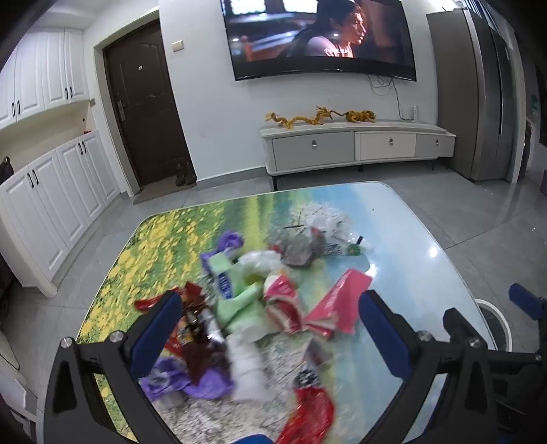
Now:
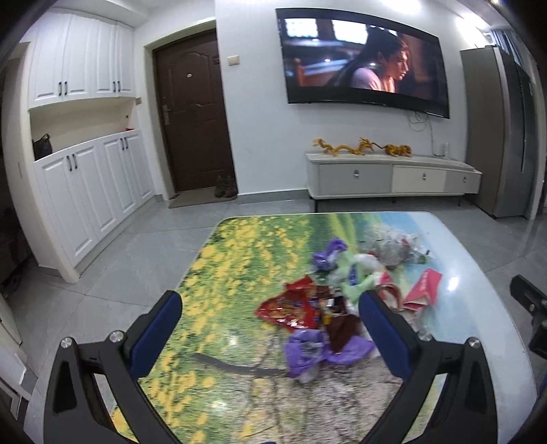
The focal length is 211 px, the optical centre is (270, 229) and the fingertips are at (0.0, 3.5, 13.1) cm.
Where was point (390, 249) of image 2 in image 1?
[298, 241]
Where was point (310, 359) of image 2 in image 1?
[159, 388]
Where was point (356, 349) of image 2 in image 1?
[211, 386]
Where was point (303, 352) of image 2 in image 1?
[150, 380]
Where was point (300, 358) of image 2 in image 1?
[147, 386]
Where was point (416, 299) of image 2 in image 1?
[320, 319]
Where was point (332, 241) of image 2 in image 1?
[225, 237]
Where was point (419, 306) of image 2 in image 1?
[324, 330]
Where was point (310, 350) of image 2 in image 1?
[155, 379]
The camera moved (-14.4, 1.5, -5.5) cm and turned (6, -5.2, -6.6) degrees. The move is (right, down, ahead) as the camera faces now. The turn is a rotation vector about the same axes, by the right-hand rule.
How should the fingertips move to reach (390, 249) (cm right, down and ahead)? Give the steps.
Match in image 1: (298, 241)
Lens distortion: too large to triangulate
Depth by eye ≈ 30.4 cm
Right of the camera ≈ 19.6 cm
Down from the camera ≈ 3.1 cm
Offset = (right, down, depth) - fingertips = (19.6, 3.1, 30.4) - (0.0, 3.5, 13.1) = (19.6, -0.4, 17.3) cm
Between the fingers? no
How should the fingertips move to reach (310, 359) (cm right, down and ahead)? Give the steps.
Match in image 1: (159, 388)
Lens distortion: too large to triangulate
Depth by eye ≈ 17.7 cm
Right of the camera ≈ 3.9 cm
Down from the camera ≈ 12.8 cm
Offset = (right, down, depth) - fingertips = (3.9, 12.8, 17.7) - (0.0, 3.5, 13.1) = (3.9, 9.3, 4.6) cm
Between the fingers? no
